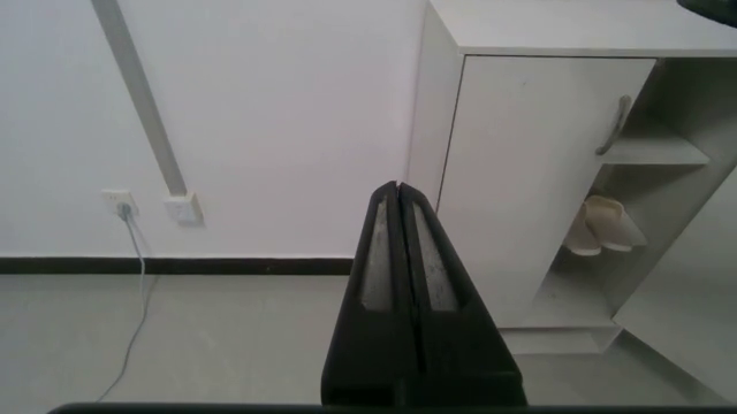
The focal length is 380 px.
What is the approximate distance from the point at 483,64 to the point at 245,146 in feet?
1.891

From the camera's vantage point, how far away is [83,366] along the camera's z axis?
3.105 feet

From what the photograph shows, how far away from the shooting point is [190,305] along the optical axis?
41.94 inches

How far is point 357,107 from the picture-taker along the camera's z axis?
2.609 ft

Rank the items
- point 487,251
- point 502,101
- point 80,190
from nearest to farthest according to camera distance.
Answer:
1. point 502,101
2. point 487,251
3. point 80,190

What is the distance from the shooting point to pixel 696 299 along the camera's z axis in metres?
0.728

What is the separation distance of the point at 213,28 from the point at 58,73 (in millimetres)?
340

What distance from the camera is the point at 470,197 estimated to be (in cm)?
59.2

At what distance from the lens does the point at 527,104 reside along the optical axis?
0.491m

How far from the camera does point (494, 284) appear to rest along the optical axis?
0.761m

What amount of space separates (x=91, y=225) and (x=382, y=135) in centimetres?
82.5

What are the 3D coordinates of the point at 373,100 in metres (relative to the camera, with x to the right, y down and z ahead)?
(0.015, -0.232, 0.786)

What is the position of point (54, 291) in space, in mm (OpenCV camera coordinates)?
(-907, 230, 1096)

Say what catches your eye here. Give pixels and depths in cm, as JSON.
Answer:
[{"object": "cabinet door", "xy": [541, 197], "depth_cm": 60.7}]

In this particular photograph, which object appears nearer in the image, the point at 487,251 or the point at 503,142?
the point at 503,142

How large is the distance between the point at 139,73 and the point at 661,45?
85.7 centimetres

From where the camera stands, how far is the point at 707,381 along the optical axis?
30.38 inches

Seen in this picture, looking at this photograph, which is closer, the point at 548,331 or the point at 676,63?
the point at 676,63
